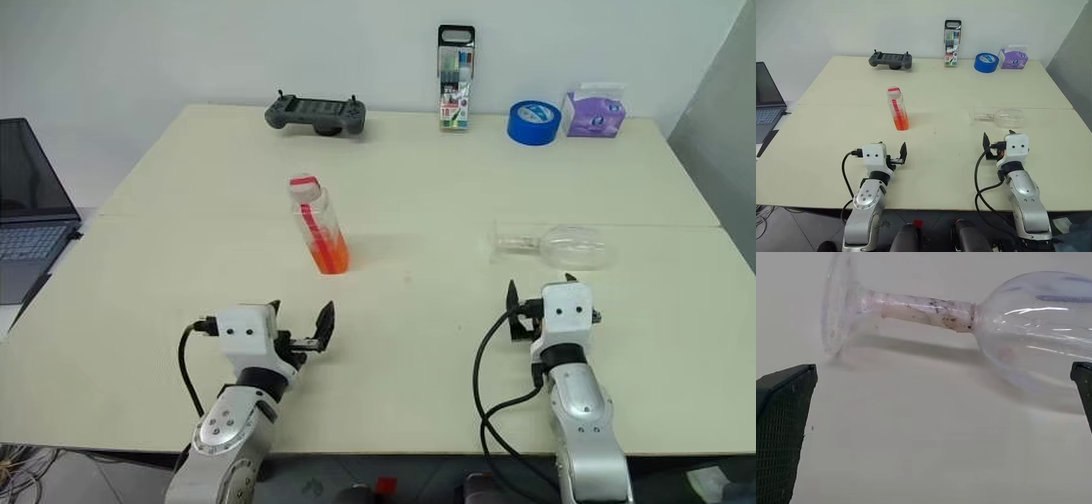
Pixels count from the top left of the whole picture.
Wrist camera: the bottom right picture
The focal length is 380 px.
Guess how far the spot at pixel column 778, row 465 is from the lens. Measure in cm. Around 7.6 centimeters
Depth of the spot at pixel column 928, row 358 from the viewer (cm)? Around 22.6 centimeters
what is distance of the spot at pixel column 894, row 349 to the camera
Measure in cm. Around 22.7 centimeters
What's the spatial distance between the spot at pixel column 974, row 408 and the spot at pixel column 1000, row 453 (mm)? Around 29 millimeters
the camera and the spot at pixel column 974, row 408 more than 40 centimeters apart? No
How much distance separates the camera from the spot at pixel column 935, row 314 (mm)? Around 227 millimeters
